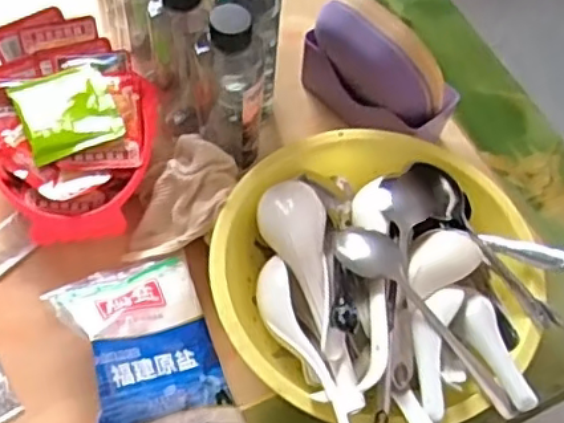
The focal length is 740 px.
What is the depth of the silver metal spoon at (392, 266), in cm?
55.0
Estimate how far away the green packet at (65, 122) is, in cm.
63.5
